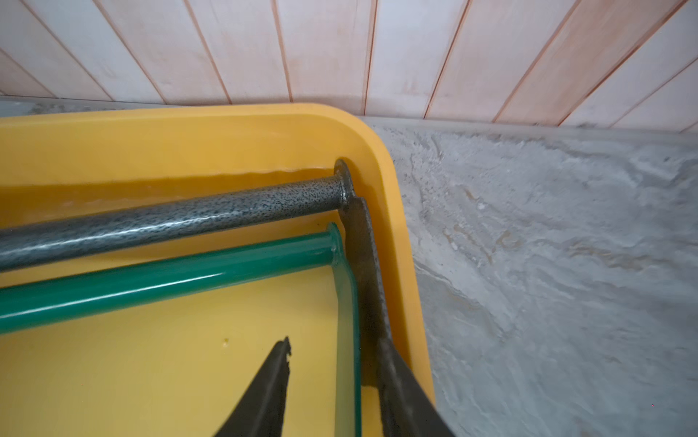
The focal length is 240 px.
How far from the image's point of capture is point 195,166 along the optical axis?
0.183 meters

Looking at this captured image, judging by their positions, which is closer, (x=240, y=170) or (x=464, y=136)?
(x=240, y=170)

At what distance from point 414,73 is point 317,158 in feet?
0.415

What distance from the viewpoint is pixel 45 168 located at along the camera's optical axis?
0.175 m

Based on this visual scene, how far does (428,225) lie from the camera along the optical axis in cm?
19.7

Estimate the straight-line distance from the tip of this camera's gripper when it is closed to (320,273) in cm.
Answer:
8.2

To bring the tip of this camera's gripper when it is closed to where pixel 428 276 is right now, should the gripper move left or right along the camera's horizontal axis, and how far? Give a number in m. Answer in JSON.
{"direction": "right", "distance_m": 0.069}

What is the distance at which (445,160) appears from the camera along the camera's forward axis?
0.719ft

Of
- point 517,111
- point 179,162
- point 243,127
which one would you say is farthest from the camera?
point 517,111

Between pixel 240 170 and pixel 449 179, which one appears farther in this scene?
pixel 449 179

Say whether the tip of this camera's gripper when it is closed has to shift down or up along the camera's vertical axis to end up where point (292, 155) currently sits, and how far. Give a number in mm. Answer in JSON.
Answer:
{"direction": "up", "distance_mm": 92}

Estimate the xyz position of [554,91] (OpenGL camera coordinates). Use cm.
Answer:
(19.8, 10.4, -21.8)

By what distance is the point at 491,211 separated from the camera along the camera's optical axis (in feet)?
0.655

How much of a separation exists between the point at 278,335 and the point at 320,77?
216mm

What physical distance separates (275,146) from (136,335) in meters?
0.154

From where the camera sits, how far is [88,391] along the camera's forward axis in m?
0.155

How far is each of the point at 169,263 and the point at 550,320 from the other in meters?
0.249

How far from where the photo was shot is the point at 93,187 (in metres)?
0.189

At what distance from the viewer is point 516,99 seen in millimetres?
229

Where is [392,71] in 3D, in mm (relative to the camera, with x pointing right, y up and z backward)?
(53, 123, -224)

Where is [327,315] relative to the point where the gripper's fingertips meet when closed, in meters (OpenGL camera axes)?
(-0.006, -0.013, -0.072)

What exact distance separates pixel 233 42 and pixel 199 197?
15.8 cm

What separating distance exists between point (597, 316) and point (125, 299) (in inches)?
11.74

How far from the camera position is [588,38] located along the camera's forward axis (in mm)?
182

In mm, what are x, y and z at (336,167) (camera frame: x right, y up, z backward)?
(1, 31, -167)

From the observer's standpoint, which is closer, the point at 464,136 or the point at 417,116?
the point at 464,136

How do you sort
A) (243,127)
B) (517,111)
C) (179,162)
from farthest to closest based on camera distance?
(517,111) > (179,162) > (243,127)
